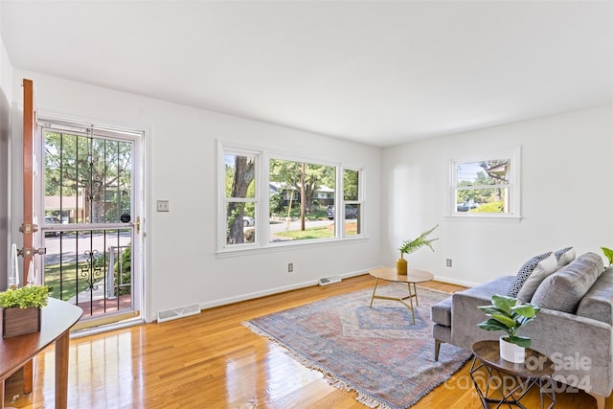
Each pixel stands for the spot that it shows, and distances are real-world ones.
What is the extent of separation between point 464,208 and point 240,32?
415cm

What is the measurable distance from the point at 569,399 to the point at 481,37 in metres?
2.43

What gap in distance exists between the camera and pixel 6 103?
2.29 m

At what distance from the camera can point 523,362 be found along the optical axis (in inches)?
60.9

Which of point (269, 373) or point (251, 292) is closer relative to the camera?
point (269, 373)

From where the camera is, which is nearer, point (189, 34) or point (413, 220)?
point (189, 34)

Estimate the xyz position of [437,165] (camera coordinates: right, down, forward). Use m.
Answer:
(2.15, -0.65, 4.94)

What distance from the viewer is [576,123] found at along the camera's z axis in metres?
3.63

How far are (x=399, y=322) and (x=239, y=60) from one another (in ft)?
9.49

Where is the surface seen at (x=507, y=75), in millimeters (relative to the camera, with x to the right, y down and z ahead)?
(1752, -1129, 2621)

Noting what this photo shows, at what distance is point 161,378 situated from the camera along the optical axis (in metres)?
2.14

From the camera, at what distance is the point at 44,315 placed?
1444mm

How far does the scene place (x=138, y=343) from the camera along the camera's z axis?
269 centimetres

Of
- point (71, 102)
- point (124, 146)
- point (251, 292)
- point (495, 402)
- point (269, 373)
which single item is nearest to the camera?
point (495, 402)

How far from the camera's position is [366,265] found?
216 inches

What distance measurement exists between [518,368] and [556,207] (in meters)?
3.17

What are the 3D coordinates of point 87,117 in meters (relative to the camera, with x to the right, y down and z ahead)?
(-2.07, -0.82, 2.84)

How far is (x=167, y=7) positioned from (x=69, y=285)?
296cm

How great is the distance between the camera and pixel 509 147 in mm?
4156

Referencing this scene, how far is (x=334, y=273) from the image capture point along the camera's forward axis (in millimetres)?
4941

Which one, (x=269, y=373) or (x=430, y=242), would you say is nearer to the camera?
(x=269, y=373)

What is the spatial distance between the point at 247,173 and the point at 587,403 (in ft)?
12.3

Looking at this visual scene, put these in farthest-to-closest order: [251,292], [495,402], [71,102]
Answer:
1. [251,292]
2. [71,102]
3. [495,402]
